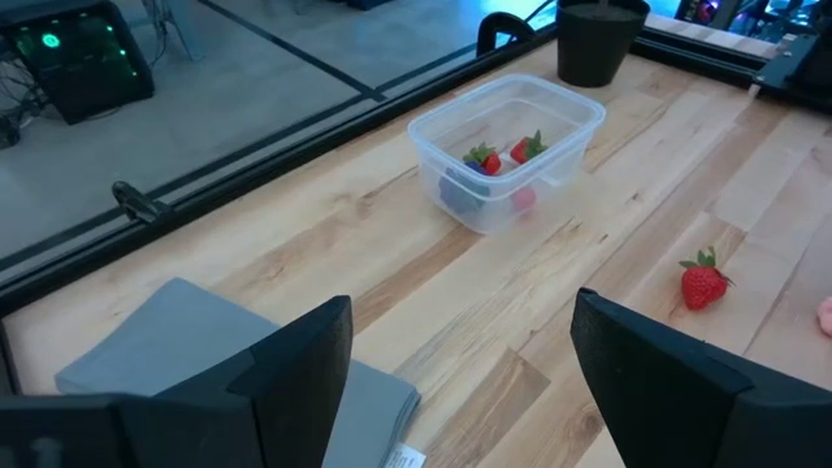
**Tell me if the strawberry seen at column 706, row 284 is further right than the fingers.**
Yes.

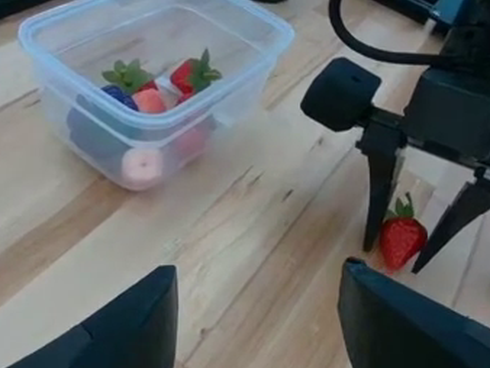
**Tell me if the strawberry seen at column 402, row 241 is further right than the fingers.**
Yes.

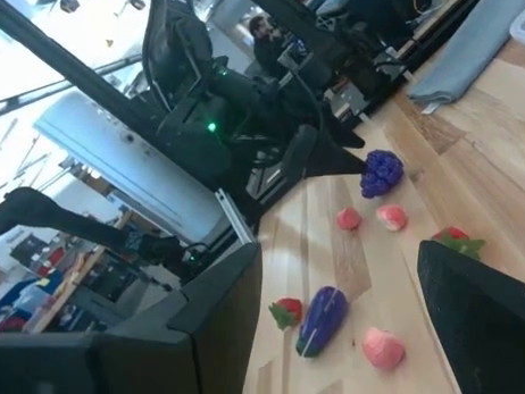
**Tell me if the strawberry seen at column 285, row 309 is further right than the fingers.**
No.

